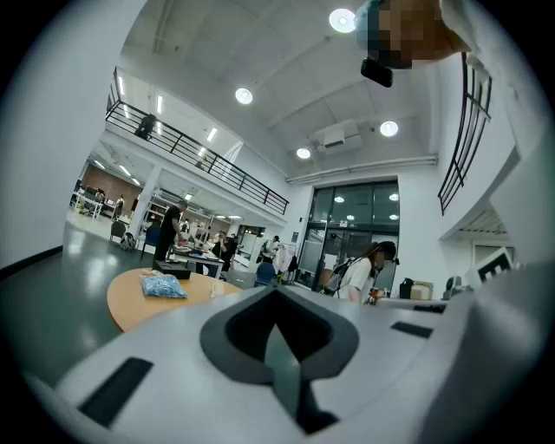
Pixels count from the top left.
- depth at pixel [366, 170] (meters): 4.0
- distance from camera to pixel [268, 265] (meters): 3.0
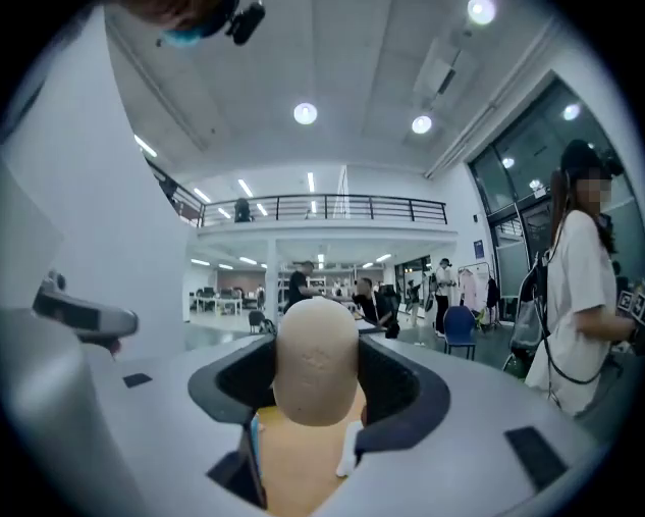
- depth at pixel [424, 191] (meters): 4.2
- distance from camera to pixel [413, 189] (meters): 4.2
